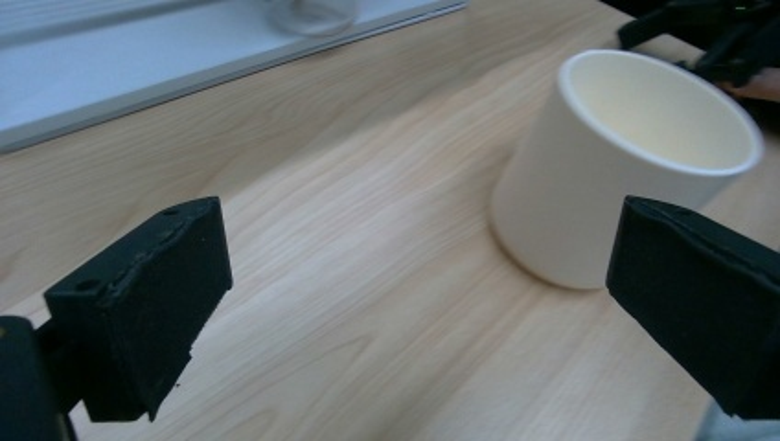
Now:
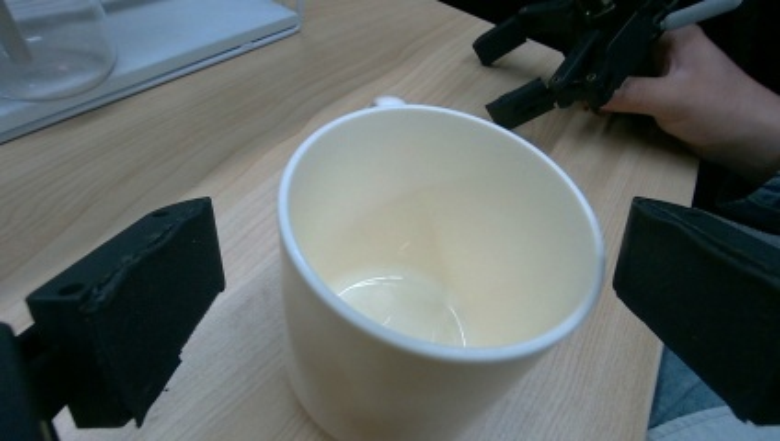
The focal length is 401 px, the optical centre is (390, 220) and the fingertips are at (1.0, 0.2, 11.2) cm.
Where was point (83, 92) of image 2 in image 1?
[335, 34]
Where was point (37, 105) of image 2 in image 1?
[305, 40]
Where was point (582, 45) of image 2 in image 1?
[729, 35]
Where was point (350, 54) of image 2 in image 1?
[509, 29]
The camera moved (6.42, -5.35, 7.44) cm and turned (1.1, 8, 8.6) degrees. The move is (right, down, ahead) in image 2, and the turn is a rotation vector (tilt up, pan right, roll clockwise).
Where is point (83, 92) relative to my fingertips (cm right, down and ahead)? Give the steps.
Same point in image 1: (335, 34)
Lens distortion: small
With the camera's turn undone = (335, 34) rotated by (-1.1, -8, -8.6) degrees = (250, 52)
Shift in x = 250 - 83 = 167 px
Pixels from centre = 250 - 390 = -140 px
Depth = (focal length * move right - pixels from centre * move ahead) / shift = (401 * 6.42 - (-140) * 7.44) / 167 = (2574.42 - (-1041.6)) / 167 = 3616.02 / 167 = 21.7 cm
Right of the camera ~ -16.8 cm
Down from the camera ~ -7.0 cm
Offset = (right, down, depth) - fingertips = (-16.8, -7.0, 21.7) - (1.0, 0.2, 11.2) = (-17.8, -7.2, 10.5) cm
If I closed now, would that point be between the fingertips? no
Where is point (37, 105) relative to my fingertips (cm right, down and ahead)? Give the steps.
Same point in image 1: (305, 40)
Lens distortion: small
With the camera's turn undone = (305, 40) rotated by (-1.1, -8, -8.6) degrees = (219, 61)
Shift in x = 219 - 37 = 182 px
Pixels from centre = 219 - 390 = -171 px
Depth = (focal length * move right - pixels from centre * move ahead) / shift = (401 * 6.42 - (-171) * 7.44) / 182 = (2574.42 - (-1272.24)) / 182 = 3846.66 / 182 = 21.1 cm
Right of the camera ~ -18.8 cm
Down from the camera ~ -6.1 cm
Offset = (right, down, depth) - fingertips = (-18.8, -6.1, 21.1) - (1.0, 0.2, 11.2) = (-19.8, -6.3, 9.9) cm
If I closed now, would that point be between the fingertips? no
